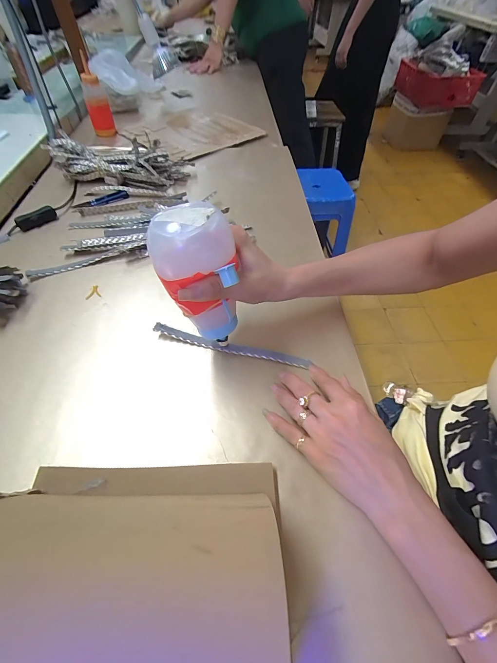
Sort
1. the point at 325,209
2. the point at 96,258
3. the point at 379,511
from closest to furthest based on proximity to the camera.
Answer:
1. the point at 379,511
2. the point at 96,258
3. the point at 325,209

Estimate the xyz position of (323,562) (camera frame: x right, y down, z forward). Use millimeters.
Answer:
(59, 182, 225)

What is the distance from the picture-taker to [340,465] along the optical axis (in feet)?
0.783

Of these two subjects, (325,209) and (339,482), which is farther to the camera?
(325,209)

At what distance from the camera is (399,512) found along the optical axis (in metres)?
0.214

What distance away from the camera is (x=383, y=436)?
240 mm

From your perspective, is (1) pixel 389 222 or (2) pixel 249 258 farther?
(1) pixel 389 222

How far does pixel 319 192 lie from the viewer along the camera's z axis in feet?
3.639

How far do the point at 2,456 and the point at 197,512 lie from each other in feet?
0.695

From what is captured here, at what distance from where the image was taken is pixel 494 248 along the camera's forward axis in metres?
0.272

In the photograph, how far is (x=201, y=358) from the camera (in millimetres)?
338

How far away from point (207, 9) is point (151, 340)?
2019 millimetres

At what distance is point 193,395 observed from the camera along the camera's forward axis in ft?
1.031

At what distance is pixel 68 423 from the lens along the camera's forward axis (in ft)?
0.953

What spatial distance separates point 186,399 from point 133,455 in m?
0.073

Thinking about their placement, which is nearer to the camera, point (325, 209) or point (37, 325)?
point (37, 325)

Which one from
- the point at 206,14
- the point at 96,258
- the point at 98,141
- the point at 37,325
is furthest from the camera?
the point at 206,14

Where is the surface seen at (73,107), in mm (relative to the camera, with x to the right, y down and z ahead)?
(-450, -577, 735)

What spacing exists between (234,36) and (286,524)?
5.349ft

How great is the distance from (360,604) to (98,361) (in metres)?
0.333

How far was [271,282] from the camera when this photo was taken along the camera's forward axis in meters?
0.289

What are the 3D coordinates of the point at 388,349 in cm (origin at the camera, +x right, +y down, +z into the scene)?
(61.4, 8.0, 125.0)

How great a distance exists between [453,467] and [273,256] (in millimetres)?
376
